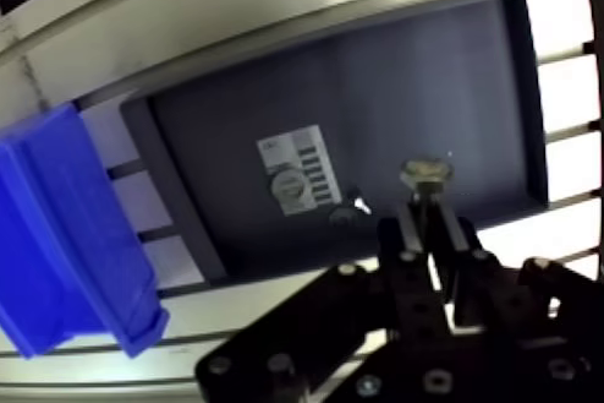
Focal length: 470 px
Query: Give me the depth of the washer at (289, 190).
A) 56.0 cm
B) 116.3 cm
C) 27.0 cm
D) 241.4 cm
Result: C
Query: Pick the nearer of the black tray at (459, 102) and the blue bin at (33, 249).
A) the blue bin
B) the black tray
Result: B
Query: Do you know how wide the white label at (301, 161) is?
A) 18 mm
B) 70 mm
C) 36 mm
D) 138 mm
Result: C
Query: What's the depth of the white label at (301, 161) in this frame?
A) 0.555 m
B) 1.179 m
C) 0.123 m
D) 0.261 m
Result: D
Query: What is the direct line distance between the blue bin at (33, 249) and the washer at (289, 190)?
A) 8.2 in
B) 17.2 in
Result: A
